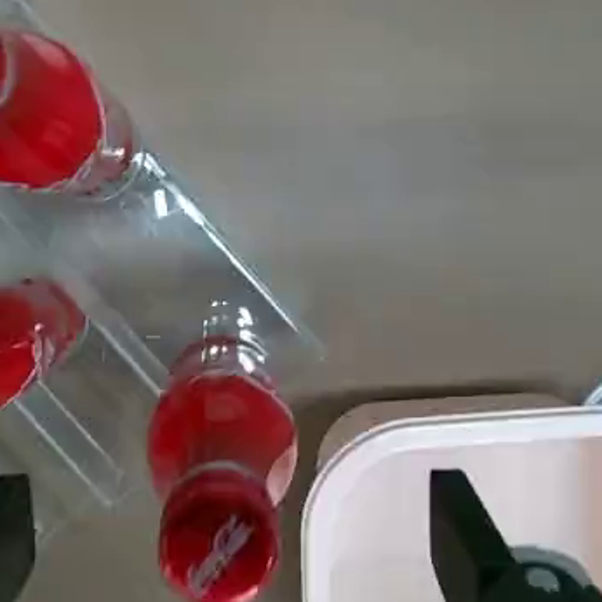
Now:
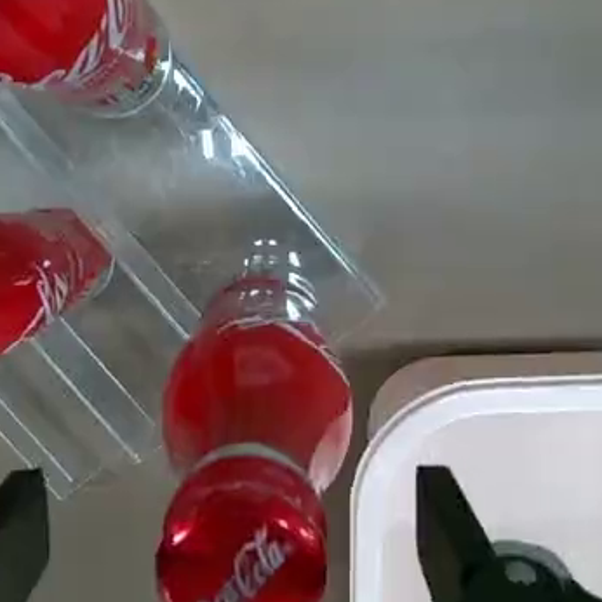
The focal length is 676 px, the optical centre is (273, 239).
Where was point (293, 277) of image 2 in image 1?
[246, 334]
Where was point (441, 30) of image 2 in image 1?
[371, 115]
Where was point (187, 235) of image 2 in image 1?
[150, 297]
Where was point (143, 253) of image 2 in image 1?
[110, 314]
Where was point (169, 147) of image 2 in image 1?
[134, 218]
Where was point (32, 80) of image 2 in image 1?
[43, 186]
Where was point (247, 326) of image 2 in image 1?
[214, 376]
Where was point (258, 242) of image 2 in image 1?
[214, 304]
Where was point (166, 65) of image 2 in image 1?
[138, 157]
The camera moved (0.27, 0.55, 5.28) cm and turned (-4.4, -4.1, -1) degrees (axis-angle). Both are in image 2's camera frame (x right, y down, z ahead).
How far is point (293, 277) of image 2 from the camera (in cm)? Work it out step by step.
Same point in image 1: (246, 334)
Lens distortion: small
With the camera's turn undone = (246, 334) rotated by (4.4, 4.1, 1) degrees = (293, 281)
Disparity in y = 281 - 277 = 4 px, too small to triangulate
Depth ≈ 43.2 cm
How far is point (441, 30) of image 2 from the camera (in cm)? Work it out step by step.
Same point in image 1: (371, 115)
Lens distortion: small
With the camera's turn undone = (371, 115) rotated by (4.4, 4.1, 1) degrees = (426, 61)
Disparity in y = 61 - 30 = 31 px
Pixels from centre = 61 - 239 = -178 px
Depth = (focal length * move down - pixels from centre * move ahead) / disparity = (676 * 0.55 - (-178) * 5.28) / 31 = (371.8 - (-939.84)) / 31 = 1311.64 / 31 = 42.3 cm
